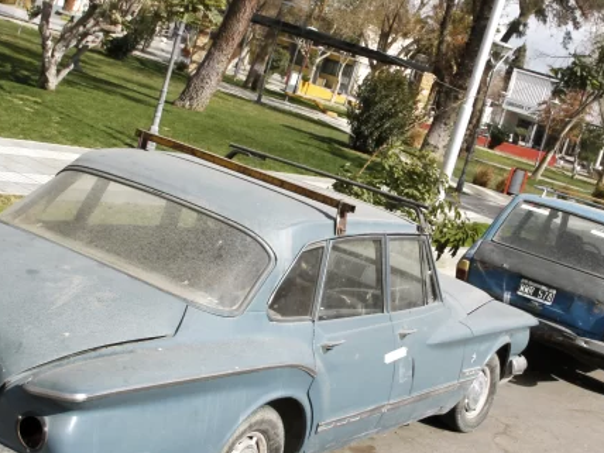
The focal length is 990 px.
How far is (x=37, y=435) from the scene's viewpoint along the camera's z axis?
12.0 feet

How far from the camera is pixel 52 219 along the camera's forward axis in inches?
195

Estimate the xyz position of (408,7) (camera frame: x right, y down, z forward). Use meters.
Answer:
(5.93, -12.17, 54.49)

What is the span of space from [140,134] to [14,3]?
175 feet

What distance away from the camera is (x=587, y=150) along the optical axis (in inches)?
2531

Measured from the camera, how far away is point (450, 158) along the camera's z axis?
13.0 m

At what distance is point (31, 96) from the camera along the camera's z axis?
17.8m

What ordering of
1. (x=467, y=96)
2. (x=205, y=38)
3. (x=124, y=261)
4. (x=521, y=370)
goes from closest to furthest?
1. (x=124, y=261)
2. (x=521, y=370)
3. (x=467, y=96)
4. (x=205, y=38)

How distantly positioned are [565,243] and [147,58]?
35.9 meters

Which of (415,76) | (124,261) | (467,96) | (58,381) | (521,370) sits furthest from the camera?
(415,76)

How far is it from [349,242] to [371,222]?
1.10ft

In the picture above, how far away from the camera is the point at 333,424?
500 cm

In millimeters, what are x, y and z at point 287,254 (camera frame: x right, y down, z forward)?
(-69, 133, 4681)

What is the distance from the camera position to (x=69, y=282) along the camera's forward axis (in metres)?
4.28

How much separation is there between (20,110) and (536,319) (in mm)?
10502

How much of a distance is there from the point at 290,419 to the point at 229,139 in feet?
53.8

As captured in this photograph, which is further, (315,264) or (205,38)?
(205,38)

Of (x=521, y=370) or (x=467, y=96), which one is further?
(x=467, y=96)

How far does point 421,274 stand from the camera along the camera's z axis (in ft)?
19.6

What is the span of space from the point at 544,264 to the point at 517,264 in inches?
9.7

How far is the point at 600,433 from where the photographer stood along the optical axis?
8.05 m

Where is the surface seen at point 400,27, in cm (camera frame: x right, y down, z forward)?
(547, -1110, 5465)

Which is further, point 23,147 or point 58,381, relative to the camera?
point 23,147
